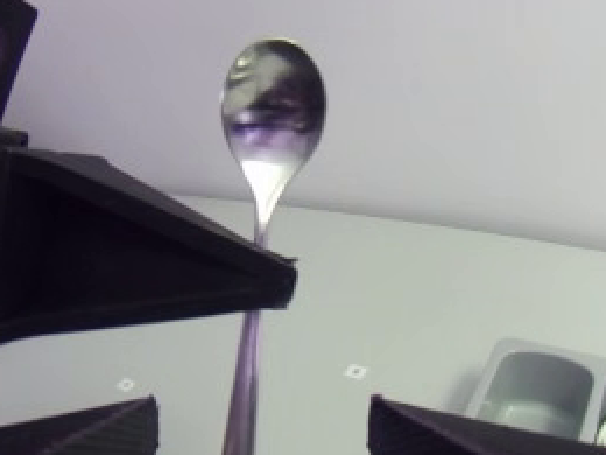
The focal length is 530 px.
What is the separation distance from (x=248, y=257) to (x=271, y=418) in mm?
340

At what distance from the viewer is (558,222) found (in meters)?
0.580

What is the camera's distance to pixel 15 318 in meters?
0.116

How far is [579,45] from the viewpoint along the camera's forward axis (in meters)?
0.468

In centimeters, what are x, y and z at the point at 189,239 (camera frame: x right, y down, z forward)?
(-2.8, 0.3, 12.8)

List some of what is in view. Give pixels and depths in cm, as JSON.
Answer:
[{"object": "spoon", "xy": [271, 113], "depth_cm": 13.8}]

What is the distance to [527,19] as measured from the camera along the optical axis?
0.484m

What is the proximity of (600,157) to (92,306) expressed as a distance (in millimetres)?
551

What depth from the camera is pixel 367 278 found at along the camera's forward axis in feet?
1.931

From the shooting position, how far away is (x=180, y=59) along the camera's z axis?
2.480 ft

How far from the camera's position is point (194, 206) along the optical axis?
0.857 m

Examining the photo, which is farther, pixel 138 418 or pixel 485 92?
pixel 485 92

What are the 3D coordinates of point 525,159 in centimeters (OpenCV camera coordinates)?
(25.4, -8.0, 56.7)

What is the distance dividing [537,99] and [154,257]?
0.512m

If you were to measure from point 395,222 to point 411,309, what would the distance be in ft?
0.596

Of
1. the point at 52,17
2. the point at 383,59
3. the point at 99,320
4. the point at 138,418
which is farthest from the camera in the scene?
the point at 52,17

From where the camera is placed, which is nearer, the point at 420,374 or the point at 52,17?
the point at 420,374

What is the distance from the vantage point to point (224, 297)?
0.134 metres
